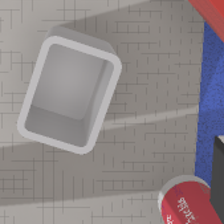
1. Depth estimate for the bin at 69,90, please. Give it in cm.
46.2 cm
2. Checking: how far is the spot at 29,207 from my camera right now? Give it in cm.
50.0 cm
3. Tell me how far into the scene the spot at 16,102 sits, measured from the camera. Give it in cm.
46.3 cm
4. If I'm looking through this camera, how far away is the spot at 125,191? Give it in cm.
50.5 cm
